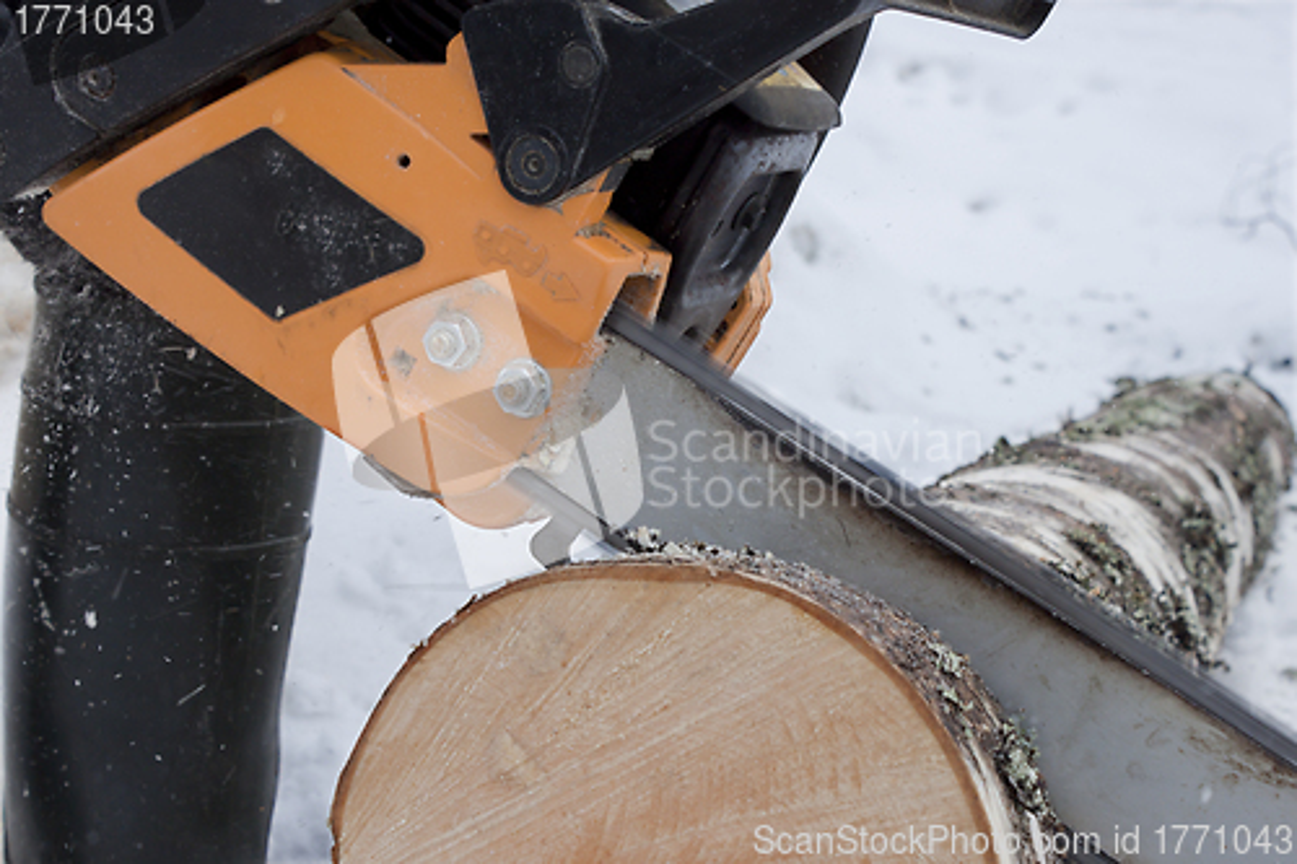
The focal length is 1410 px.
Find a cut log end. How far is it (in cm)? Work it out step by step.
Position in the image: (686, 730)
Edge pixels: (364, 735), (1012, 725)
Span in pixels = √((1012 − 364)² + (735 − 725)²) = 648 px
True span ≈ 21.3 cm
Distance = focal length × true span / span in pixels = 1410 × 21.3 / 648 = 46.3 cm
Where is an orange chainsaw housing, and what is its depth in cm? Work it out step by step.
Position in the image: (429, 201)
Edge pixels: (76, 175), (595, 341)
Span in pixels = √((595 − 76)² + (341 − 175)²) = 545 px
True span ≈ 20.6 cm
Distance = focal length × true span / span in pixels = 1410 × 20.6 / 545 = 53.3 cm
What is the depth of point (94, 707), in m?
0.676
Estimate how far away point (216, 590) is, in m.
0.692
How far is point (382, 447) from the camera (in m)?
0.551
